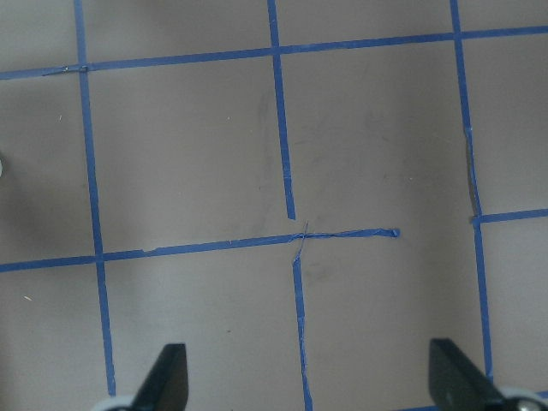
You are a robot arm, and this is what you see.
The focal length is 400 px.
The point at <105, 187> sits 494 mm from the camera.
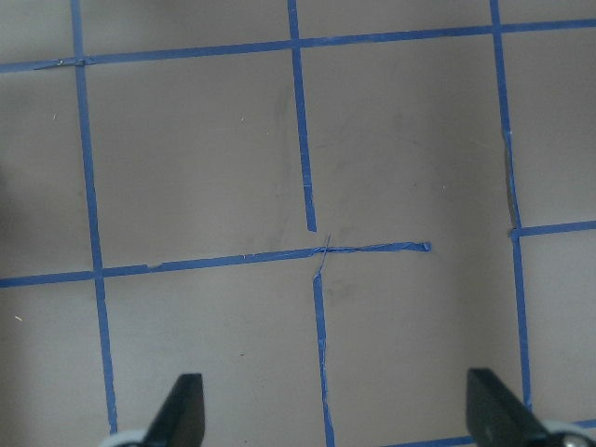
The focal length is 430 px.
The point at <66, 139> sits 479 mm from the camera.
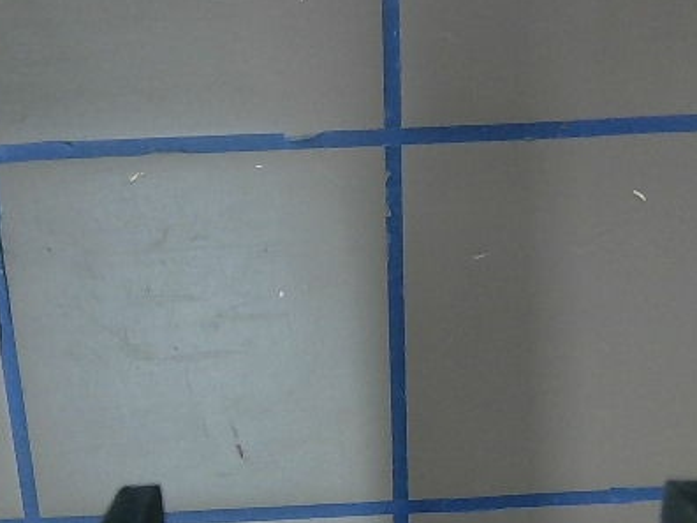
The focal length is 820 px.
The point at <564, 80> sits 477 mm from the camera.
